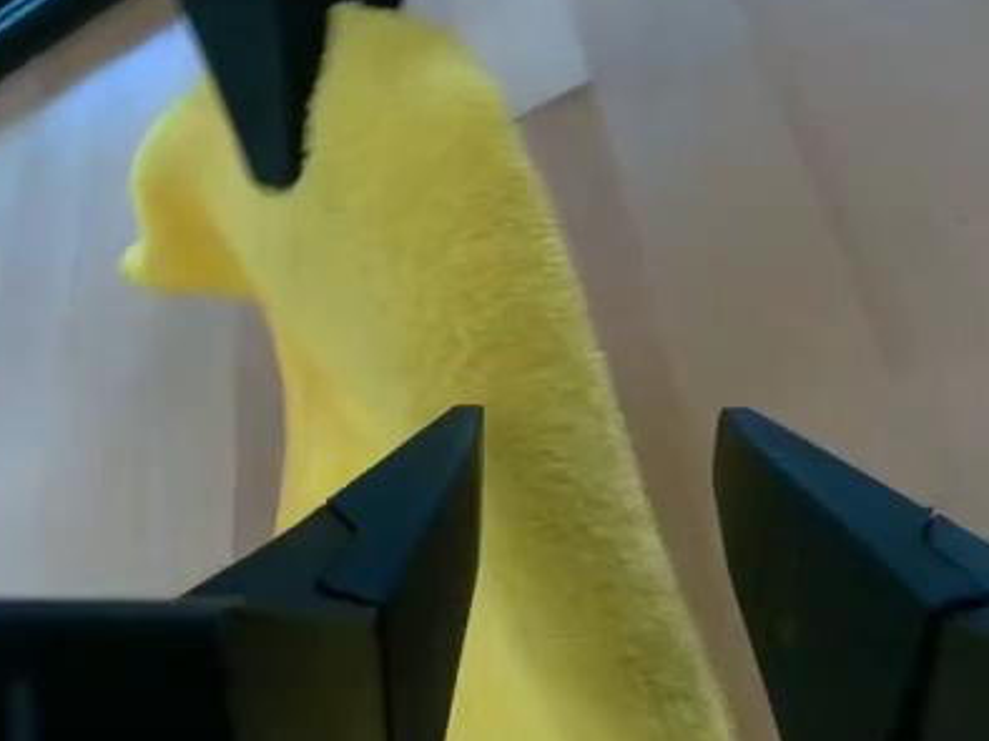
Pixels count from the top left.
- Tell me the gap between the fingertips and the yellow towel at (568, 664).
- ~3.1 cm
